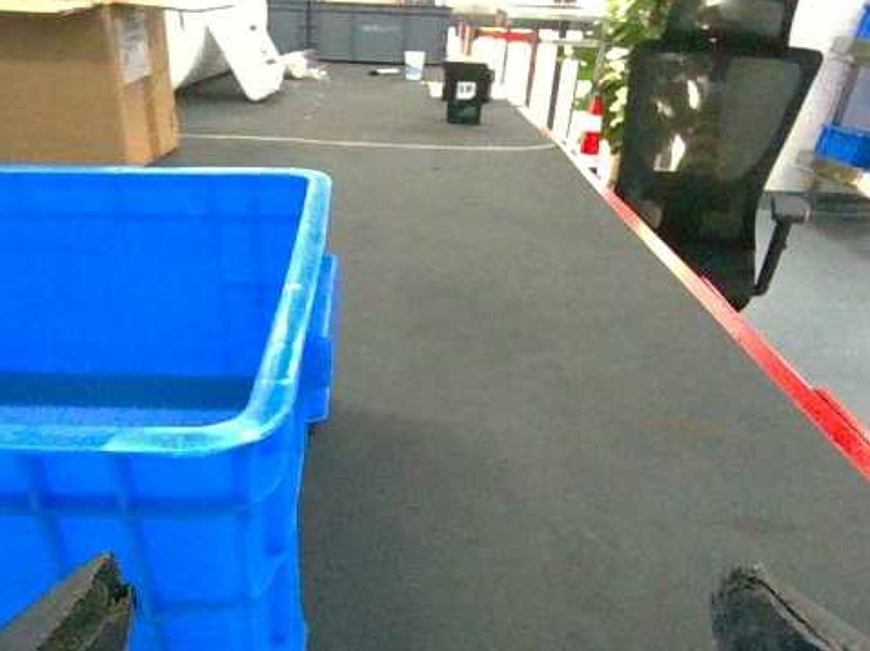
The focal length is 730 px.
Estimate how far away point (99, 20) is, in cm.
104.8
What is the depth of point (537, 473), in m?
0.49
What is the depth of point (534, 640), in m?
0.36
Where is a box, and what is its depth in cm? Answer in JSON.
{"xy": [39, 510], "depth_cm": 22.8}
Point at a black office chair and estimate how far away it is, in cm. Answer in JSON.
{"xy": [712, 128], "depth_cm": 207.1}
